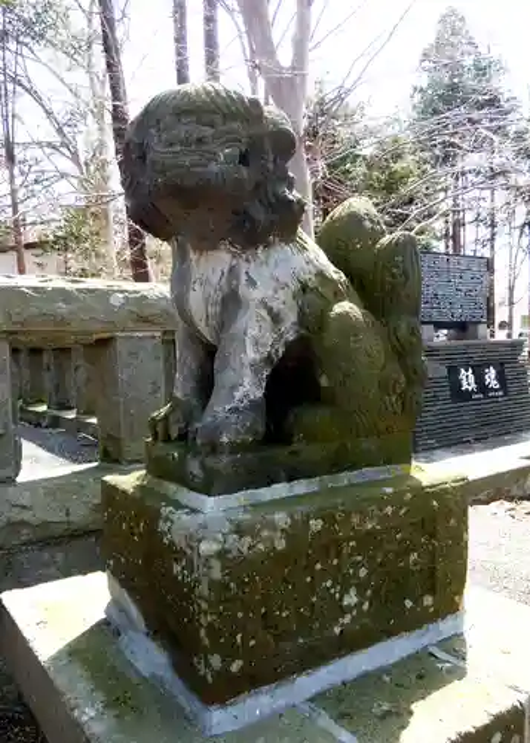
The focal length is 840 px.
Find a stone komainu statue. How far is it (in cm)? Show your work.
Pixel: (270, 286)
Edge pixels: (164, 95), (377, 458)
Size in the image = sqrt((377 - 164)^2 + (458 - 95)^2) = 421 px
Physical size ≈ 84.9 cm
Depth = focal length * physical size / size in the image = 840 * 84.9 / 421 = 169.4 cm
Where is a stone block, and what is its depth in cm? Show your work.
Pixel: (284, 571)
Edge pixels: (118, 583), (465, 556)
Size in the image = sqrt((465 - 118)^2 + (583 - 556)^2) = 348 px
Physical size ≈ 67.6 cm
Depth = focal length * physical size / size in the image = 840 * 67.6 / 348 = 163.2 cm
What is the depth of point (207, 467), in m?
1.600
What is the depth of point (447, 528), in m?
1.779
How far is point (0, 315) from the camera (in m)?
2.188
